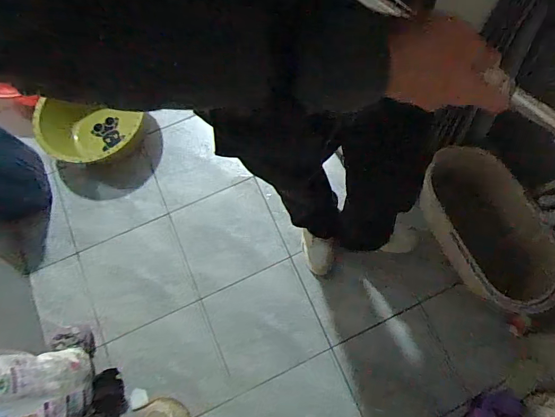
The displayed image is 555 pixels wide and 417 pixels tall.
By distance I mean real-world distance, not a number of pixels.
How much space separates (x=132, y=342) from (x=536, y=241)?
1.185 meters

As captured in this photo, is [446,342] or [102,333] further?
[102,333]

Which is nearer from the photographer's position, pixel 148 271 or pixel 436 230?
pixel 436 230

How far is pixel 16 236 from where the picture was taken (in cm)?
122.9

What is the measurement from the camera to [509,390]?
3.190 ft

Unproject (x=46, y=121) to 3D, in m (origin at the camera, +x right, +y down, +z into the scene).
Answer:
(-0.698, -0.269, 1.291)

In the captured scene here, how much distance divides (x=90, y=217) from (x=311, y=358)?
820 mm

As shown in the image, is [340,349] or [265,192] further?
[265,192]

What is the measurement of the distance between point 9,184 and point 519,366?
1.566m

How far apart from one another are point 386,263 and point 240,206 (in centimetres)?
50.6

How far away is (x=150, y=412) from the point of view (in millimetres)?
1101

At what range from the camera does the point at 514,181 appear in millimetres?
964

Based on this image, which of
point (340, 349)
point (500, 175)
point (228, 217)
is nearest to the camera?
point (500, 175)

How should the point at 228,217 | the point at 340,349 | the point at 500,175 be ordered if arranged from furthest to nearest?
the point at 228,217, the point at 340,349, the point at 500,175

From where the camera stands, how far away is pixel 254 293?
120.8cm

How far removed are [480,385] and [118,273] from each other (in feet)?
3.743

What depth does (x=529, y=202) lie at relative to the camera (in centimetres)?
92.0

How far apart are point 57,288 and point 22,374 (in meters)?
0.313

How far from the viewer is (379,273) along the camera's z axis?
1114 mm

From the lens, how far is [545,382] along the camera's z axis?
0.933m

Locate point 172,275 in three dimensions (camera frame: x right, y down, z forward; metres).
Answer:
(-0.318, 0.208, 1.240)

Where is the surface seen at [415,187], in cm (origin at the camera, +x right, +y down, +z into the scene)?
(41.6, -6.4, 108.0)

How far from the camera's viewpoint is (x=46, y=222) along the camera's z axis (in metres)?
1.295
